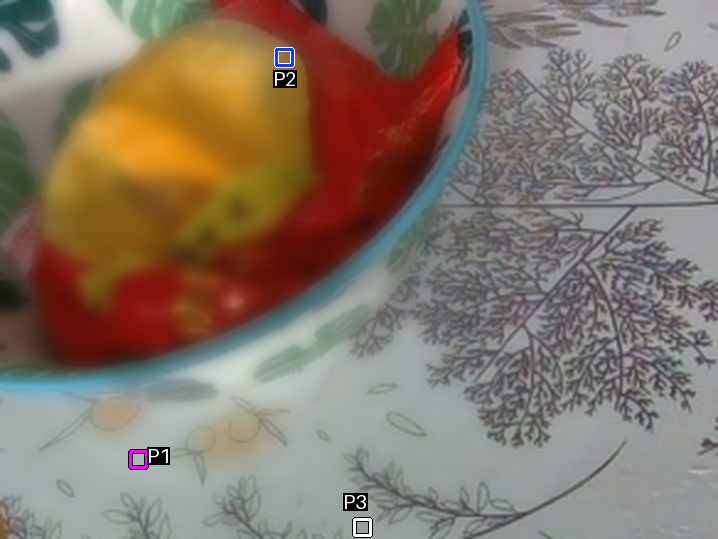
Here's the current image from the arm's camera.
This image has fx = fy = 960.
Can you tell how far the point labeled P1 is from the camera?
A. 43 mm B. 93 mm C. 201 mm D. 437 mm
C
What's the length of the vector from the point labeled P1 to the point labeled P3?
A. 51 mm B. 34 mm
A
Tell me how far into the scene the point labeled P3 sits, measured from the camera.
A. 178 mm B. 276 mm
A
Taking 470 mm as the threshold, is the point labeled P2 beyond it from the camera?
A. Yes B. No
B
